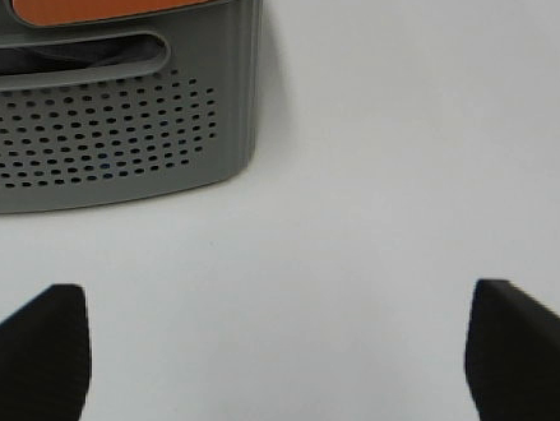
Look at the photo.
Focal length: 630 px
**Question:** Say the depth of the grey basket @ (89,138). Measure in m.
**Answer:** 0.384

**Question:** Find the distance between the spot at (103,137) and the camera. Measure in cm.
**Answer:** 38.6

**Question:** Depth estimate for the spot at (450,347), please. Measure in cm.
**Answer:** 39.1

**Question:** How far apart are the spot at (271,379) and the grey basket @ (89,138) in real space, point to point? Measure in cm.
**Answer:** 18.1

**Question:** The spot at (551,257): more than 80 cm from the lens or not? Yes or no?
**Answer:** No.

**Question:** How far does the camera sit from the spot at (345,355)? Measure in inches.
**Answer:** 15.2

